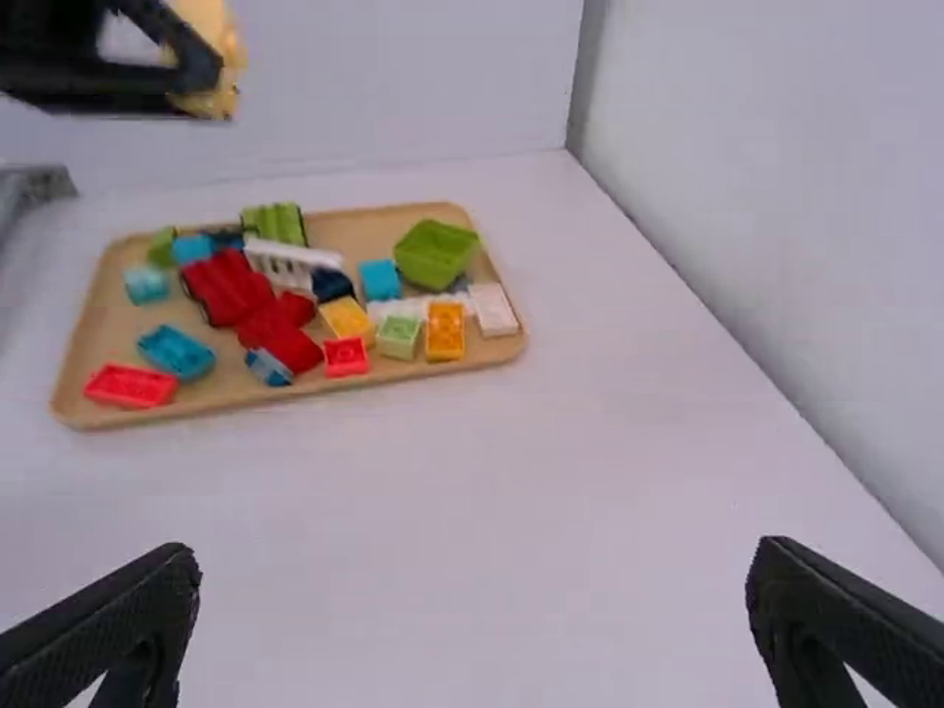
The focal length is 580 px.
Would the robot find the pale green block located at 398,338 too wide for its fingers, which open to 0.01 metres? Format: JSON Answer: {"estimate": true}
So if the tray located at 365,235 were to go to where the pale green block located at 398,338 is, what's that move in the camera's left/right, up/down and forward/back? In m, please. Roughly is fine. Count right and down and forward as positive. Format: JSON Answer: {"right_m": 0.06, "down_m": 0.12, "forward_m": -0.15}
